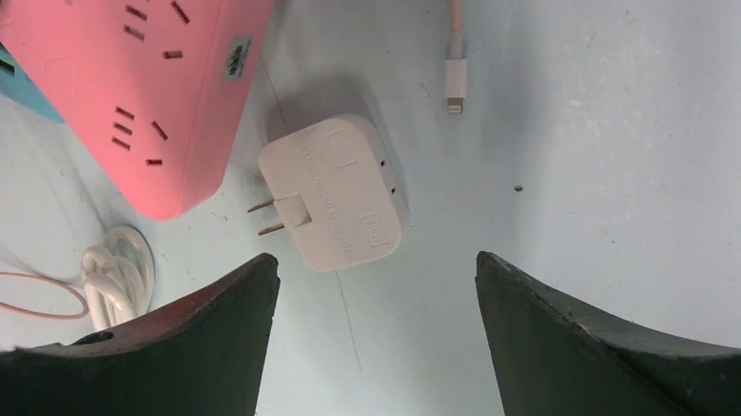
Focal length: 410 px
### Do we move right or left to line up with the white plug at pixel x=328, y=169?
Hmm, left.

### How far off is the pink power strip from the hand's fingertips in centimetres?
It's 10.4 centimeters.

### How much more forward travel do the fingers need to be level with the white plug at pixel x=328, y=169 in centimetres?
I'd say 4.4 centimeters.

